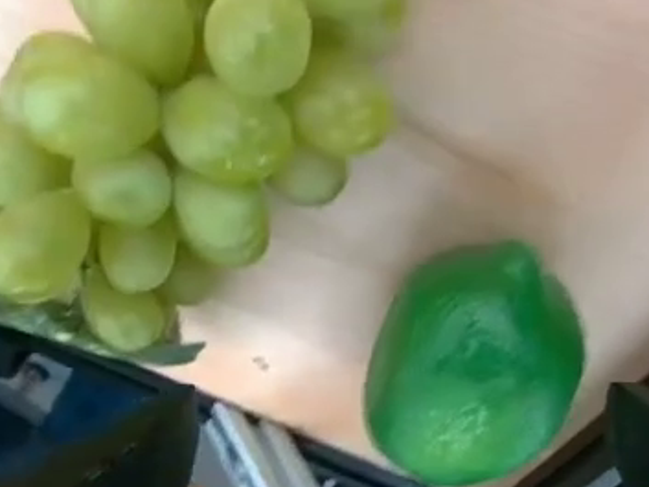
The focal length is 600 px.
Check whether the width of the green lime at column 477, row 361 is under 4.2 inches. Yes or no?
yes
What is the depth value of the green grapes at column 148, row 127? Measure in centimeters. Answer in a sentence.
In camera coordinates, the green grapes at column 148, row 127 has a depth of 10.3 centimeters.
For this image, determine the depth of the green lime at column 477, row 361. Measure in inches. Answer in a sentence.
Seen from the camera, the green lime at column 477, row 361 lies at a depth of 5.1 inches.
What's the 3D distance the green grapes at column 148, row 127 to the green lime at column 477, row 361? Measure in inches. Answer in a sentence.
A string stretched from the green grapes at column 148, row 127 to the green lime at column 477, row 361 would measure 3.2 inches.
